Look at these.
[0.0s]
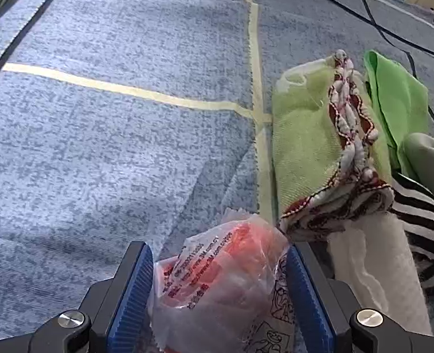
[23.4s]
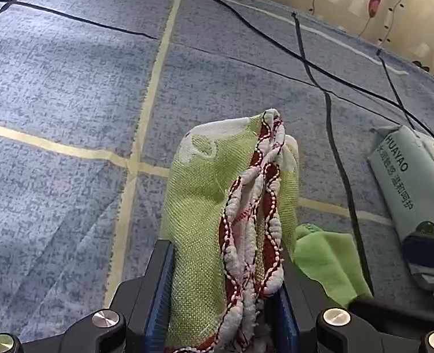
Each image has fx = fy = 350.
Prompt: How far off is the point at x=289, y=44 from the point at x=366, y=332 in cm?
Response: 41.5 centimeters

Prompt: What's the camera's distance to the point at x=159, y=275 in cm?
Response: 9.9 centimeters

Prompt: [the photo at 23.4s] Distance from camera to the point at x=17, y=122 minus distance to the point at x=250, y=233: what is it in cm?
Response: 9.6 centimeters

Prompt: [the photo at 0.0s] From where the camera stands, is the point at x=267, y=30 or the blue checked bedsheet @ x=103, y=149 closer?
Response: the blue checked bedsheet @ x=103, y=149

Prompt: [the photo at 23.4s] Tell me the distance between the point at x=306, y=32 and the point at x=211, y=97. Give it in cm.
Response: 25.3 centimeters

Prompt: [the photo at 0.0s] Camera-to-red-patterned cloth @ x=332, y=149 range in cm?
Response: 14.3 centimeters

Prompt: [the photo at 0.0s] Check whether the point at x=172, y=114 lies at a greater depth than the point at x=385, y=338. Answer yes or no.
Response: yes

